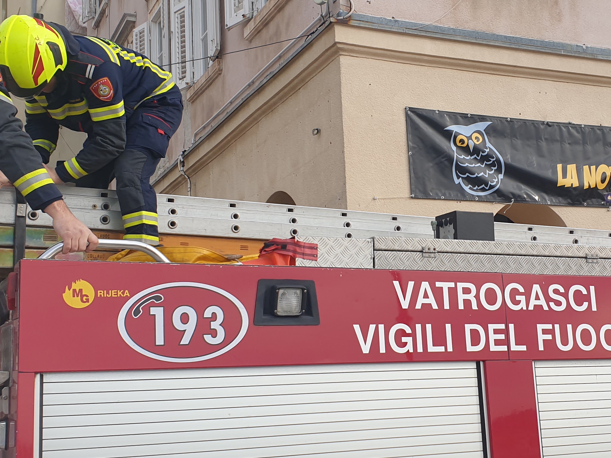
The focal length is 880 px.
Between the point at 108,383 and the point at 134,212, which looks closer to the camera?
the point at 108,383

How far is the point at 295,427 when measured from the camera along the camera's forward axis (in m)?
2.83

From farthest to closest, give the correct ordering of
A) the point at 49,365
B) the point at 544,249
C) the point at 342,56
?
1. the point at 342,56
2. the point at 544,249
3. the point at 49,365

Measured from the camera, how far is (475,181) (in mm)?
7954

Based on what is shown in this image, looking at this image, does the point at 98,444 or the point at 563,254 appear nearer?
the point at 98,444

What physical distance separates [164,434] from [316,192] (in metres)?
5.49

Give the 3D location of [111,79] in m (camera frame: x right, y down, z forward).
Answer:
(-0.89, -0.69, 4.25)

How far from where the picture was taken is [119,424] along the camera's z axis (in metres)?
2.65

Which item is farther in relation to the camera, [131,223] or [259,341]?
[131,223]

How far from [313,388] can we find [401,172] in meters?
5.03

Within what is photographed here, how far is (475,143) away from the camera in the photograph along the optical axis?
26.3ft

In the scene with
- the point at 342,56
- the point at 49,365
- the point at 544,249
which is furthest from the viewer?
the point at 342,56

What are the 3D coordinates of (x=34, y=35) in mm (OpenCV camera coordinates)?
(-1163, -837, 4013)

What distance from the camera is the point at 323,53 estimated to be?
789 centimetres

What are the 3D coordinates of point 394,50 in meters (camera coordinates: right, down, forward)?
(0.79, -1.59, 7.86)

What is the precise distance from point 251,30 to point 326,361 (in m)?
7.30

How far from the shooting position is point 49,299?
2625mm

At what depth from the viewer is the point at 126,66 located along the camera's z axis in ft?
14.7

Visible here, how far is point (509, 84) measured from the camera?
8332 millimetres

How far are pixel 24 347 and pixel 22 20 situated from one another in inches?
79.0

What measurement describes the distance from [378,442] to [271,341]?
504 millimetres

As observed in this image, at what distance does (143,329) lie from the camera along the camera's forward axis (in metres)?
2.71

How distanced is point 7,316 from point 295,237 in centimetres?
125
